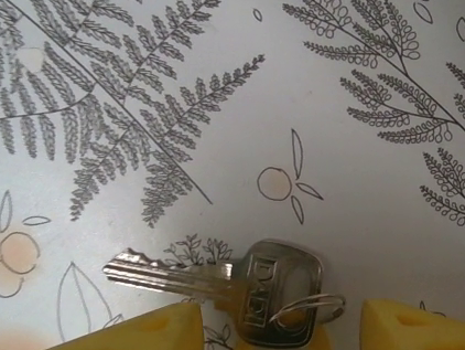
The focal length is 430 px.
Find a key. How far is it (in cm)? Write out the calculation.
Position in the image: (277, 273)
Opposite edges: (109, 262), (299, 300)
Span in the image = sqrt((299 - 109)^2 + (300 - 262)^2) = 194 px
Actual span: about 4.8 cm
Depth = focal length * actual span / span in the image = 430 * 4.8 / 194 = 10.6 cm
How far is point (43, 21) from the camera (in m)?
0.106
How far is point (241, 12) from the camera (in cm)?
10.4
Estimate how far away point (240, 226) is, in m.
0.105
